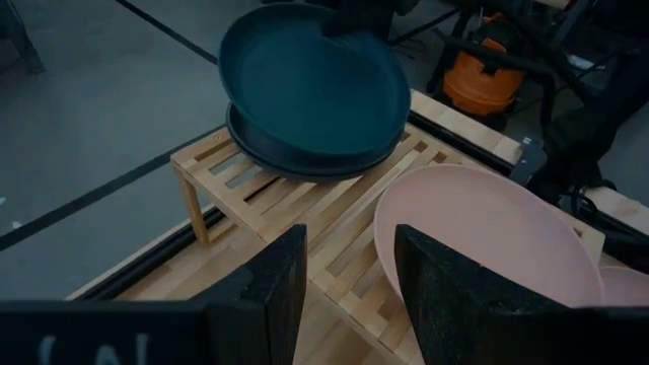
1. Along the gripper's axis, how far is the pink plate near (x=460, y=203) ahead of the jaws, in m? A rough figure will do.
0.21
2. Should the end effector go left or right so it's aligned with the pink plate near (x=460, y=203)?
right
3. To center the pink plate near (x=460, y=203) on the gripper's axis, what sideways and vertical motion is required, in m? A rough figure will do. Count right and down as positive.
(0.13, 0.08)
